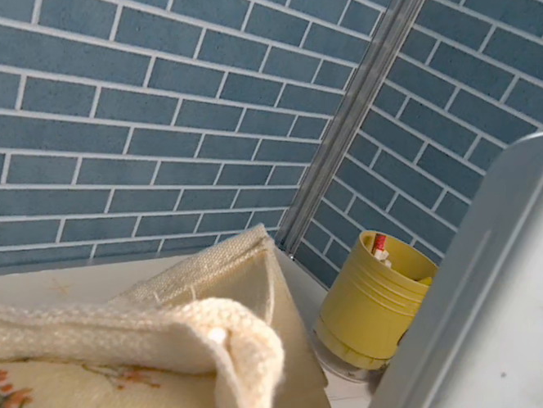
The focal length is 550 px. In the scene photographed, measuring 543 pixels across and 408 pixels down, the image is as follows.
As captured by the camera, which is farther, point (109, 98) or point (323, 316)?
point (323, 316)

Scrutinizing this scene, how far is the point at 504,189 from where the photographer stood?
16.3 cm

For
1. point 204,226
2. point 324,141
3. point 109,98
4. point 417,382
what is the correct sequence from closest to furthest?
1. point 417,382
2. point 109,98
3. point 204,226
4. point 324,141

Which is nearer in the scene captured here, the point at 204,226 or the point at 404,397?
the point at 404,397

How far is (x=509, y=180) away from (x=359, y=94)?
812 mm

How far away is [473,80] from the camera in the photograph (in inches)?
34.58

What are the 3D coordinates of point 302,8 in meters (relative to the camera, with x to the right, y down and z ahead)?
(0.032, -0.237, 0.784)

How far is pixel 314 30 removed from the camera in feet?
2.71

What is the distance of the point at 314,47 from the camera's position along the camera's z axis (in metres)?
0.84

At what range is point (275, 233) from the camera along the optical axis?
1031 mm

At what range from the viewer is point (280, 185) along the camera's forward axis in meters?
0.96

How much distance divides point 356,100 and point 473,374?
2.746 ft

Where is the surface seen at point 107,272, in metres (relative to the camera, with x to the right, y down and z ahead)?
(-0.215, 0.084, 0.681)

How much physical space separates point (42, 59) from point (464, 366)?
51.1cm

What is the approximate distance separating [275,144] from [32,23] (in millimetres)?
451

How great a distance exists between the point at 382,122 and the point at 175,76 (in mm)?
402

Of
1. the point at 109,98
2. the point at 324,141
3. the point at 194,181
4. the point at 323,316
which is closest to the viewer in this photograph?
the point at 109,98

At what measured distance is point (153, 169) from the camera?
0.73 m

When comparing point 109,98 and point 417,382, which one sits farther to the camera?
point 109,98

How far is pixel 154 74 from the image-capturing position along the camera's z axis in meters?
0.65

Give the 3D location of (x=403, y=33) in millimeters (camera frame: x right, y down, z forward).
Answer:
(190, -237, 930)

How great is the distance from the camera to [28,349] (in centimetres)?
10.7

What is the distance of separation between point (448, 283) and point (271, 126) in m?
0.72
